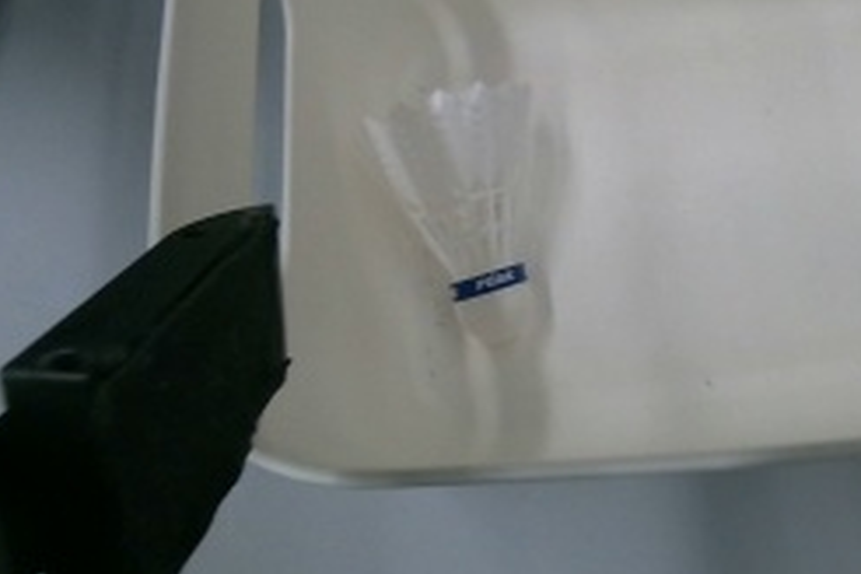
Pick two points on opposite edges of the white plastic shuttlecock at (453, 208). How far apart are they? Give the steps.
Real size ≈ 7.7 cm
Edges: (446, 94), (461, 321)
Size in the image = √((461 - 446)² + (321 - 94)²) = 227 px
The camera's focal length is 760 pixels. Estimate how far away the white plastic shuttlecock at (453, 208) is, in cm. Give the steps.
Depth = focal length × real size / size in the image = 760 × 7.7 / 227 = 25.8 cm
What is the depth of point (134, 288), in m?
0.073
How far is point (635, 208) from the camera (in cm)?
27.8
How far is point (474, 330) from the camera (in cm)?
25.8
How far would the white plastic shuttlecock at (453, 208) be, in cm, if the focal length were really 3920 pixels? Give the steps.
Depth = focal length × real size / size in the image = 3920 × 7.7 / 227 = 133.0 cm
